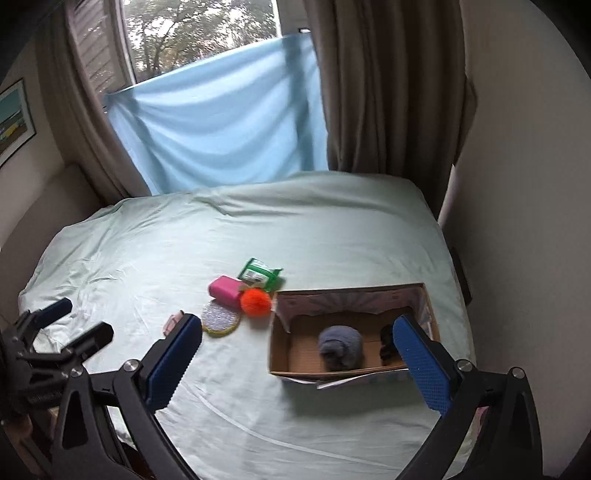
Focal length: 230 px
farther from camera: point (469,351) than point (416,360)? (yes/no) yes
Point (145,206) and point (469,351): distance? about 136.7 cm
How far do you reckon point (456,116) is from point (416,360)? about 85.4 cm
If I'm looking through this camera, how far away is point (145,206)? about 95.1 cm
